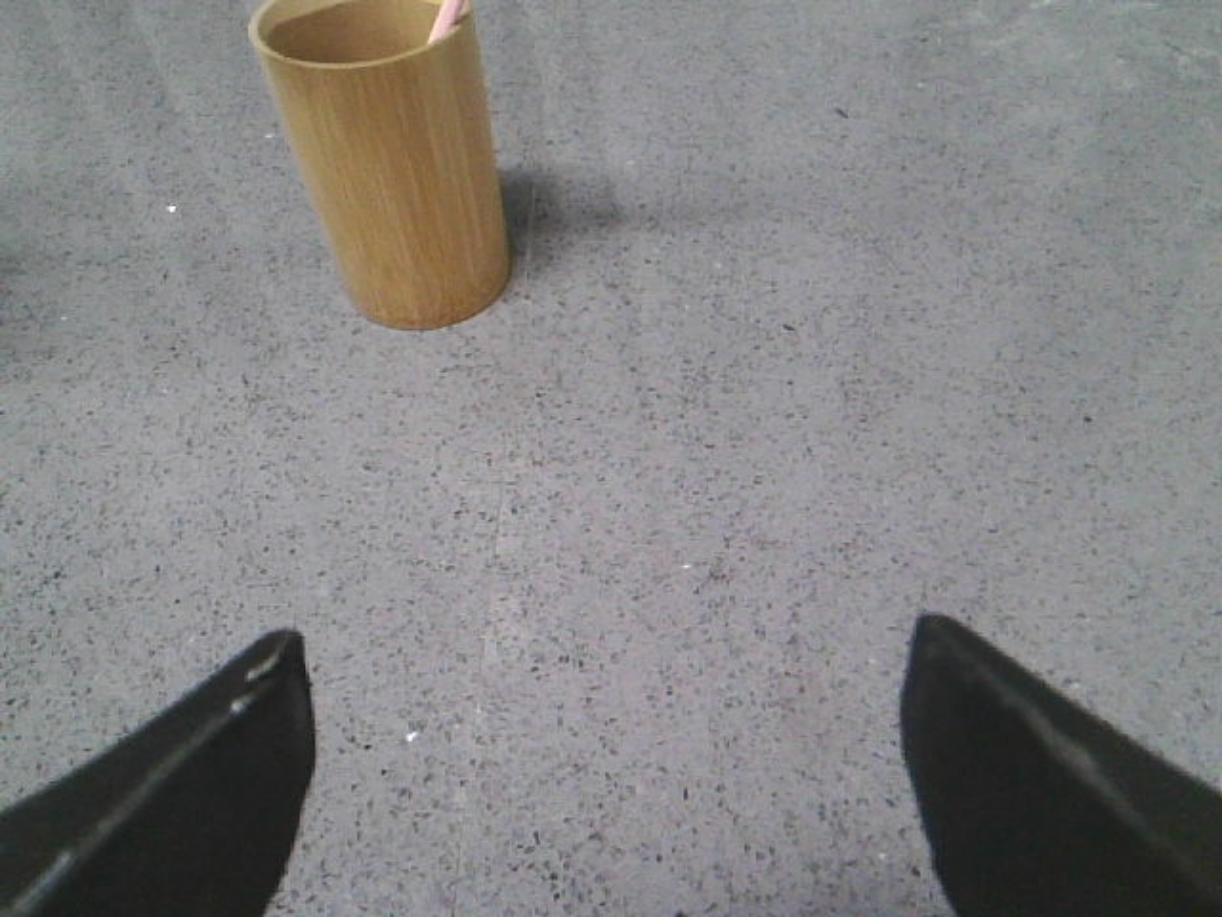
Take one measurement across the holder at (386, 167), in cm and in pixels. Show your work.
Physical span ≈ 7.7 cm
Edges: (302, 173), (492, 137)
Span in the image = √((492 − 302)² + (173 − 137)²) = 193 px
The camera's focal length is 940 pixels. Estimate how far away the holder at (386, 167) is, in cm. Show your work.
Distance = focal length × physical span ÷ span in the image = 940 × 7.7 ÷ 193 = 37.5 cm
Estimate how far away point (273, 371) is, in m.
0.421
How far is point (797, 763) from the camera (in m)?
0.300
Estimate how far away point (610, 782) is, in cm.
29.8
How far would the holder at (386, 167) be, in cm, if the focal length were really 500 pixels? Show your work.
Distance = focal length × physical span ÷ span in the image = 500 × 7.7 ÷ 193 = 19.9 cm
